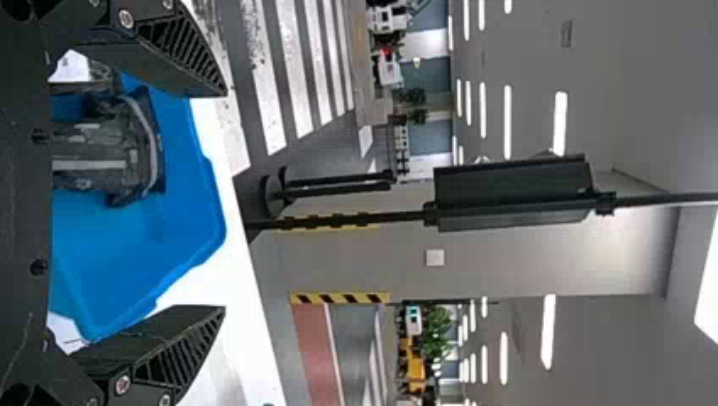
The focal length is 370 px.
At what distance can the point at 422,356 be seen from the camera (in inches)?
393.33

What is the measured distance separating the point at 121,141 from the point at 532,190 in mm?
1682

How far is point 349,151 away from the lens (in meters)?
5.83

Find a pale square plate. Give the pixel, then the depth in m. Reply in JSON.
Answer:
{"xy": [434, 257], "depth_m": 2.637}

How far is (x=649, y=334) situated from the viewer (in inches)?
104.59

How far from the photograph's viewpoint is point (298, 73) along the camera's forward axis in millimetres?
3543

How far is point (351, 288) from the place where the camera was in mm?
2810

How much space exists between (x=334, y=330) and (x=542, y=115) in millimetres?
3687

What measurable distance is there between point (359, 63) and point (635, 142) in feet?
16.99

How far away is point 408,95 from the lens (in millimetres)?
11128

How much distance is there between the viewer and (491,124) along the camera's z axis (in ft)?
23.78

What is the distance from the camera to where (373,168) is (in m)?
8.29

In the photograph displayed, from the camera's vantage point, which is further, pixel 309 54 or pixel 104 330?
pixel 309 54

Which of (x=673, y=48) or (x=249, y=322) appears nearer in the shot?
(x=249, y=322)

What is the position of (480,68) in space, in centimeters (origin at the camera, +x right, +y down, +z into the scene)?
(273.7, -303.1, 828.1)

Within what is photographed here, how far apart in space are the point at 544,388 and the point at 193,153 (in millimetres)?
5919

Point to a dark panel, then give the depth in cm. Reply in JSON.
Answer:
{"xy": [512, 195], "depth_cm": 170.7}

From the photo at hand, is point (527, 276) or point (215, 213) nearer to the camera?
point (215, 213)

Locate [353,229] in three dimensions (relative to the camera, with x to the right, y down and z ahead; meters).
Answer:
(-0.046, 0.199, 2.659)
